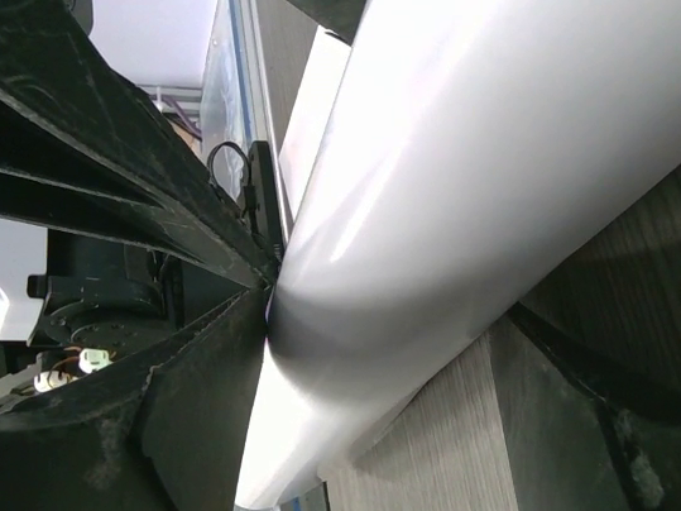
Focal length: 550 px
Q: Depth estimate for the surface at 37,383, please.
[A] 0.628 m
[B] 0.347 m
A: B
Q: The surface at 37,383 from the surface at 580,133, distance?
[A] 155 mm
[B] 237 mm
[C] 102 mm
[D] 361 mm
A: D
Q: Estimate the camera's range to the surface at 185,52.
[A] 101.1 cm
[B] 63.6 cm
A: B
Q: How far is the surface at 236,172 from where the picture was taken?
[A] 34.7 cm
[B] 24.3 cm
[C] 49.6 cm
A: C
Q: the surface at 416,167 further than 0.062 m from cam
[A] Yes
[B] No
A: A
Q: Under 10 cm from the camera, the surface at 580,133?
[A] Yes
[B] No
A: A
